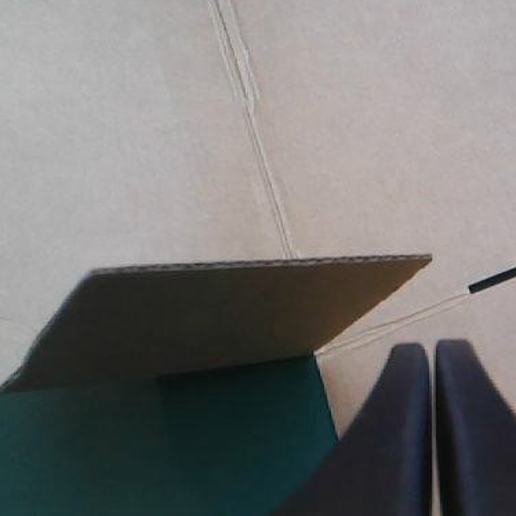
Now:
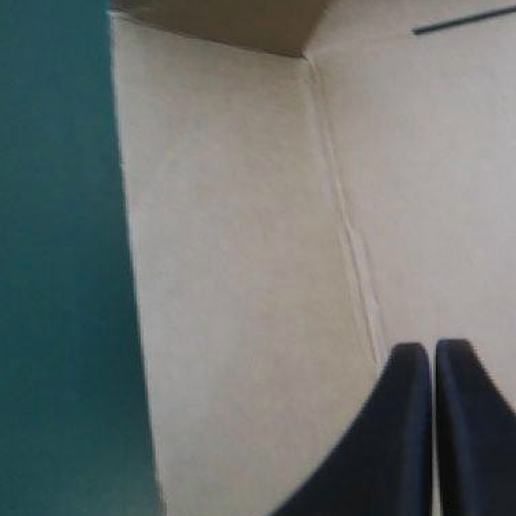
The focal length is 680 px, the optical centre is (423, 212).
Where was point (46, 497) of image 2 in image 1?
out of view
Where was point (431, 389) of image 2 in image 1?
on the gripper
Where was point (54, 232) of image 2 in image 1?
out of view
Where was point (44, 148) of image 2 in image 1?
out of view
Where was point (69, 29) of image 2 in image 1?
out of view
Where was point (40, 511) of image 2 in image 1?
out of view
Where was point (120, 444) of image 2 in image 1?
out of view
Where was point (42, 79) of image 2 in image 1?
out of view
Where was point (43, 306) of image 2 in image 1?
out of view
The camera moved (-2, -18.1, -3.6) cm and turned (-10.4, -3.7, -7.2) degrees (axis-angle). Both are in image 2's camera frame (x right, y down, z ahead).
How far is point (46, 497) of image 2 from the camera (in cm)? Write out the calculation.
Match in image 1: out of view, so can't triangulate
Depth by eye ≈ 31.0 cm
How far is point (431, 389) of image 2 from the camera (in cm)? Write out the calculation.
Match in image 1: it moves with the camera, so can't triangulate
Depth by eye ≈ 9.9 cm
